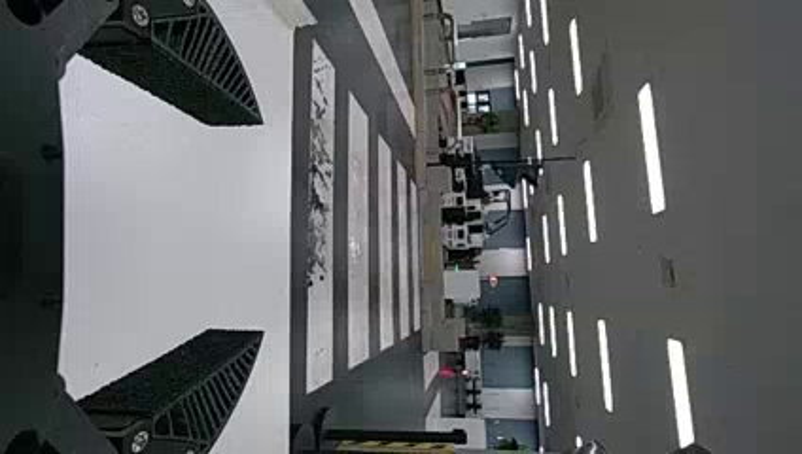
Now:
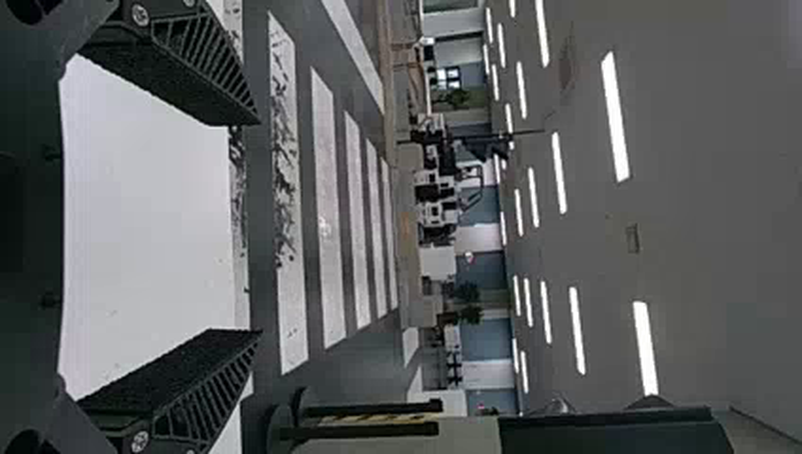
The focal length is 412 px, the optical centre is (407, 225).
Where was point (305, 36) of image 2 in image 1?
[344, 62]
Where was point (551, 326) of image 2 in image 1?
[576, 358]
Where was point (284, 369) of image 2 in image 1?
[309, 388]
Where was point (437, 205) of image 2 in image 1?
[464, 227]
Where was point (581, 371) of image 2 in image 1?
[608, 408]
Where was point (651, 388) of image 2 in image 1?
[686, 432]
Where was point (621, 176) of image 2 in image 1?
[656, 208]
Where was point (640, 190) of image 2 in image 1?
[677, 221]
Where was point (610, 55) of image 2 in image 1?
[647, 86]
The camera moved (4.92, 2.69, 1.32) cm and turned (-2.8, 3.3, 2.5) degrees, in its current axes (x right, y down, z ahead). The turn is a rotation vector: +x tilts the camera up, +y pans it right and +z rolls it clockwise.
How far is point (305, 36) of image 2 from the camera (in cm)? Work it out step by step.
In image 1: (344, 62)
Lens distortion: small
With the camera's turn undone = (344, 62) rotated by (2.8, -3.3, -2.5) degrees = (310, 40)
Shift in x = 310 - 305 = 5 px, too small to triangulate
Estimated depth: about 324.3 cm
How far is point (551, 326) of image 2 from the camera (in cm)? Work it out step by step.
In image 1: (576, 358)
Lens distortion: small
With the camera's turn undone = (576, 358) rotated by (2.8, -3.3, -2.5) degrees = (552, 327)
Shift in x = 552 - 551 = 1 px, too small to triangulate
Estimated depth: about 802.9 cm
